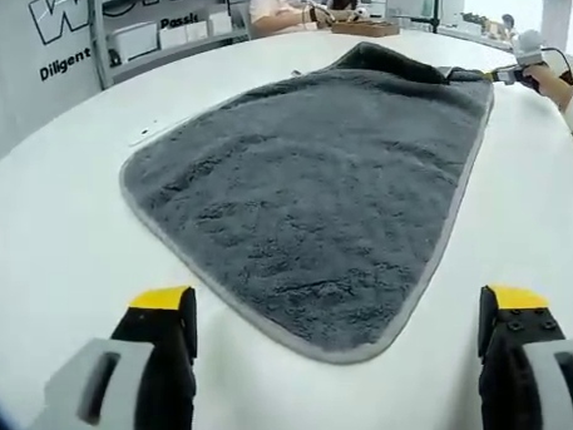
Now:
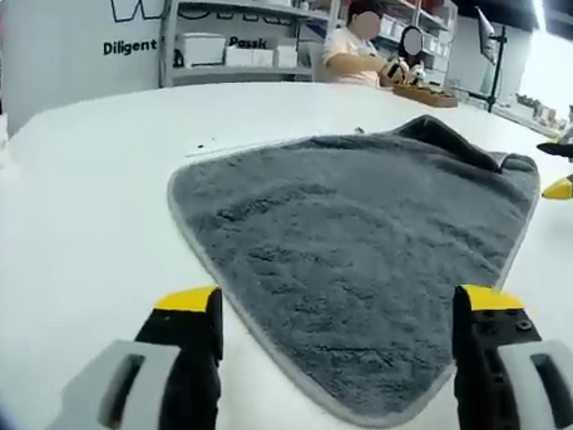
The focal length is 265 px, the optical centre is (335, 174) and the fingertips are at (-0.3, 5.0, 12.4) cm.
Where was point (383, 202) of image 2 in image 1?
[323, 135]
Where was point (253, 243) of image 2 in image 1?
[201, 206]
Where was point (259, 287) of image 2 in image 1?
[212, 244]
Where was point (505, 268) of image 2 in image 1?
[464, 176]
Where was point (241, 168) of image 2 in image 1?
[182, 140]
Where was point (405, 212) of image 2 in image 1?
[347, 139]
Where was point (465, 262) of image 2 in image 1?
[418, 176]
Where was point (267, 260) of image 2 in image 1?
[216, 217]
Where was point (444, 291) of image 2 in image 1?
[397, 208]
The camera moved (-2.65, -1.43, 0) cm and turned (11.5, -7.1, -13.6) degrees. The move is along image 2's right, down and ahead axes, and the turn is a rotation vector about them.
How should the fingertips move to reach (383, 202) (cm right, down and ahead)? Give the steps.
Same point in image 1: (323, 135)
Lens distortion: small
Without the rotation = (323, 135) rotated by (-11.5, 7.1, 13.6) degrees = (359, 190)
Parallax in x = 359 - 383 = -24 px
Pixels from centre = 359 - 335 = 24 px
Depth = (focal length · move right - pixels from centre · move ahead) / parallax = (265 · (-2.65) - 24 · 0) / (-24) = (-702.25 - 0) / (-24) = -702.25 / (-24) = 29.3 cm
Right of the camera = (x - centre x) · depth / focal length = (383 - 335) · 29.3 / 265 = 5.3 cm
Down from the camera = (y - centre y) · depth / focal length = (202 - 174) · 29.3 / 265 = 3.1 cm
From the fingertips = (right, down, depth) - fingertips = (5.3, 3.1, 29.3) - (-0.3, 5.0, 12.4) = (5.6, -1.9, 16.9) cm
Would closing now pinch that exact spot? no
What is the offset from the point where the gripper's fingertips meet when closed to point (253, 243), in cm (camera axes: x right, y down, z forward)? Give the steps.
Same point in image 1: (201, 206)
Lens distortion: too large to triangulate
Depth by eye ≈ 19.8 cm
Right of the camera ≈ -6.5 cm
Down from the camera ≈ 5.5 cm
From the fingertips = (right, down, depth) - fingertips = (-6.5, 5.5, 19.8) - (-0.3, 5.0, 12.4) = (-6.2, 0.5, 7.4) cm
Would closing now pinch that exact spot? no
